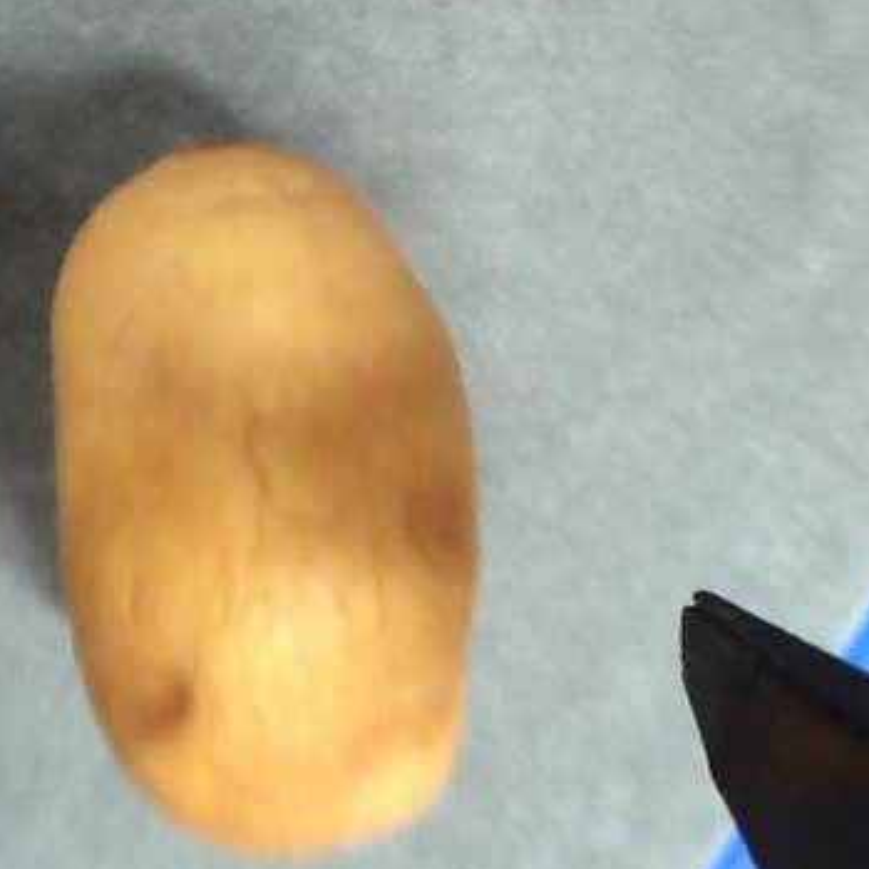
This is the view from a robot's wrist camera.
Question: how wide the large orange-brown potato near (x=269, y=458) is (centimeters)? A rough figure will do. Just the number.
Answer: 5

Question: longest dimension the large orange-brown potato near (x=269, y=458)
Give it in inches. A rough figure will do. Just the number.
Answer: 4

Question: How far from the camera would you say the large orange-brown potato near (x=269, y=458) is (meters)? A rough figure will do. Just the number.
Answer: 0.13

